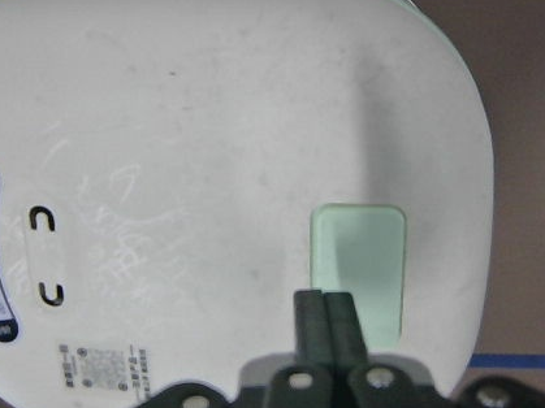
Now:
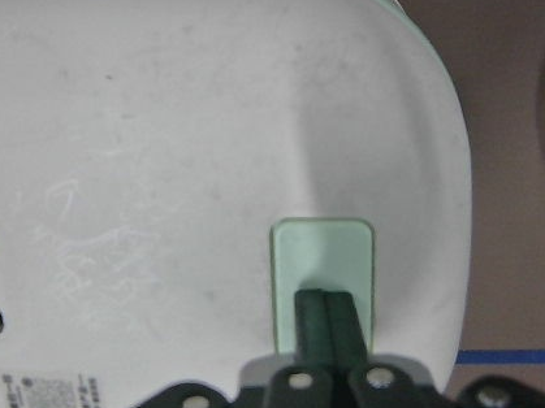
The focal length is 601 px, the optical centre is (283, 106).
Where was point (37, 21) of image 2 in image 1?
[109, 22]
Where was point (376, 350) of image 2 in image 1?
[404, 328]
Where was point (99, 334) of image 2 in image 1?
[151, 308]
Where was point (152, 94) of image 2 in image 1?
[210, 89]
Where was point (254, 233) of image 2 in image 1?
[297, 216]
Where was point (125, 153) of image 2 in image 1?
[184, 142]
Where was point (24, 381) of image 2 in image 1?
[78, 351]
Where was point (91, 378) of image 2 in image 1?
[141, 349]
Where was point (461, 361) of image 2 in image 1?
[474, 364]
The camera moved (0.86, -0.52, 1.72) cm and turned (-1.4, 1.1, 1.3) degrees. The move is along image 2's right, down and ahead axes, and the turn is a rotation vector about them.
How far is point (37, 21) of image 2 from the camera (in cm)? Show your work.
Match in image 1: (109, 22)
Lens distortion: small
Corrected for the turn = (109, 22) rotated by (1.4, -1.1, -1.3) degrees = (94, 11)
Parallax in x = 94 - 37 = 57 px
Pixels from centre = 94 - 283 = -189 px
Depth = (focal length * move right - pixels from centre * move ahead) / parallax = (601 * 0.86 - (-189) * 1.72) / 57 = (516.86 - (-325.08)) / 57 = 841.94 / 57 = 14.8 cm
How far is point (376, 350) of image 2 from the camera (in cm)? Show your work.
Match in image 1: (404, 328)
Lens distortion: small
Corrected for the turn = (404, 328) rotated by (1.4, -1.1, -1.3) degrees = (396, 308)
Parallax in y = 308 - 350 = -42 px
Pixels from centre = 308 - 106 = 202 px
Depth = (focal length * move down - pixels from centre * move ahead) / parallax = (601 * (-0.52) - 202 * 1.72) / (-42) = (-312.52 - 347.44) / (-42) = -659.96 / (-42) = 15.7 cm
